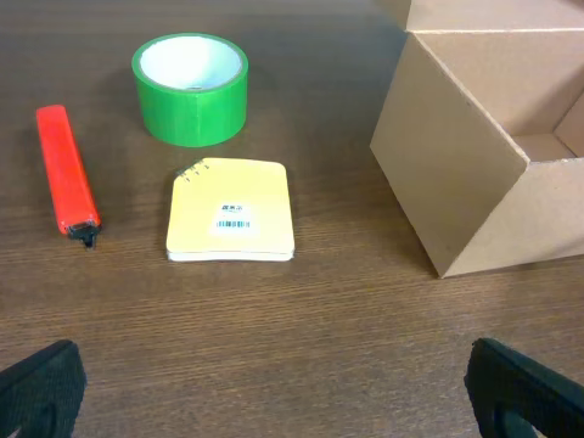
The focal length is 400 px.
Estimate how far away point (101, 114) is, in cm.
33.3
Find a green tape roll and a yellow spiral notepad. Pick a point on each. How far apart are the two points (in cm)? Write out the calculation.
Green tape roll: at (189, 66), depth ≈ 34.1 cm
Yellow spiral notepad: at (229, 218), depth ≈ 25.8 cm
Offset in the image plane ≈ 13.9 cm
Depth offset = 34.1 - 25.8 = 8.3 cm
Total distance = √(offset in the image plane² + depth offset²) = √(13.9² + 8.3²) = 16.2 cm
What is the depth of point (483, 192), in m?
0.209
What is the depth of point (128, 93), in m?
0.356
